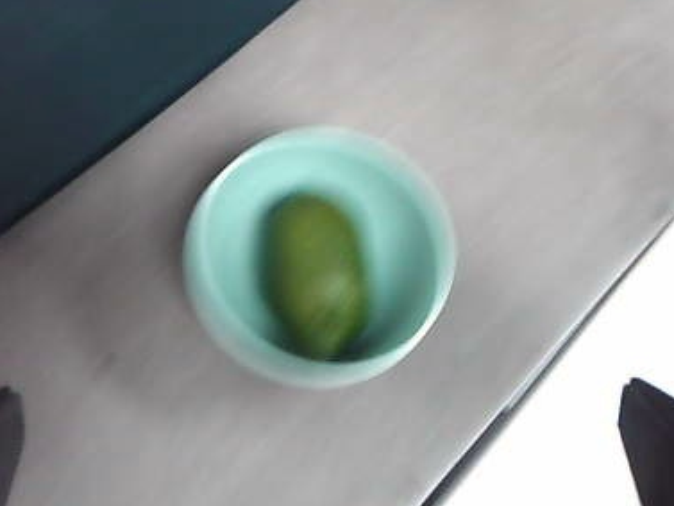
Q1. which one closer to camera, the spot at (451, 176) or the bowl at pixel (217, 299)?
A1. The bowl at pixel (217, 299)

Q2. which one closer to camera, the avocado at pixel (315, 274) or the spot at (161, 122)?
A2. The avocado at pixel (315, 274)

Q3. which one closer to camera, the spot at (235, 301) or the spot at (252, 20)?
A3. The spot at (235, 301)

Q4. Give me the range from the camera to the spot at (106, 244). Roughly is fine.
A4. 16in

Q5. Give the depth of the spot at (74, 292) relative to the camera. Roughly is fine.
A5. 16in

